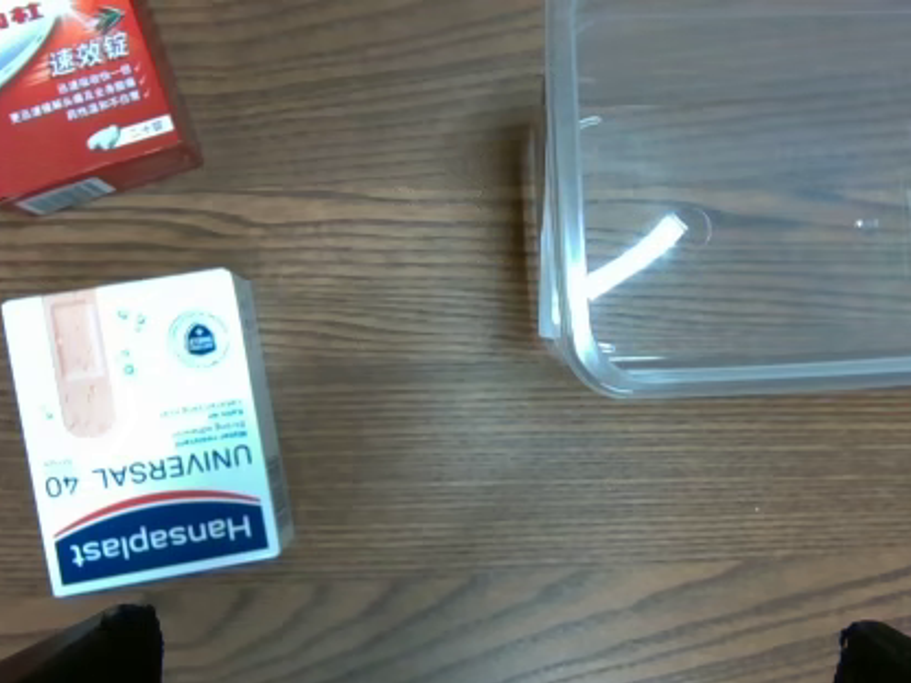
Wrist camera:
> With respect to the gripper's fingertips, which is farther: the red box near x=51, y=64 or the white Hansaplast box near x=134, y=353? Return JSON.
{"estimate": "red box"}
> Is the container near x=846, y=215 down or up from the white Hansaplast box near x=134, y=353 as it appears in the image? Return JSON.
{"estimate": "up"}
> What horizontal direction, left or right, takes the container near x=846, y=215 to the white Hansaplast box near x=134, y=353 in this picture? Return JSON.
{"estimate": "left"}
